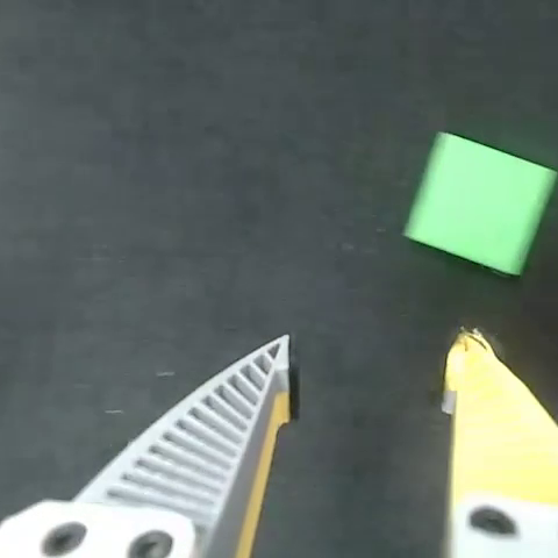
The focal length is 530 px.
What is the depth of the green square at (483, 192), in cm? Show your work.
Real size ≈ 3.5 cm
Endpoints: (460, 258), (499, 149)
Size in pixels = √((499 − 460)² + (258 − 149)²) = 116 px
Depth = focal length × real size / size in pixels = 530 × 3.5 / 116 = 16.0 cm
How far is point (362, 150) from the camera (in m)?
0.174
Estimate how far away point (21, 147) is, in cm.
18.5
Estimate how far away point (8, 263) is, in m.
0.188
